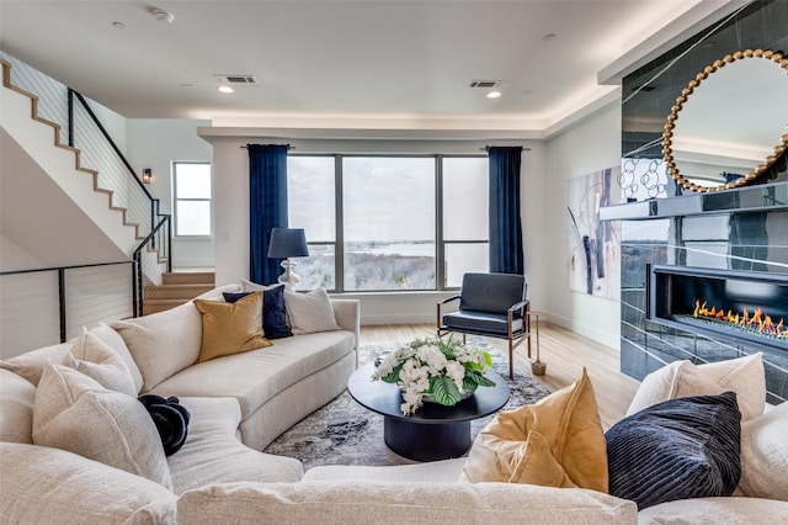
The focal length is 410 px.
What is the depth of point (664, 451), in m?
0.845
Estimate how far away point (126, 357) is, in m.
2.094
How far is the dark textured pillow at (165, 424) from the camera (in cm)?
157.0
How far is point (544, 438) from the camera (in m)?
0.933
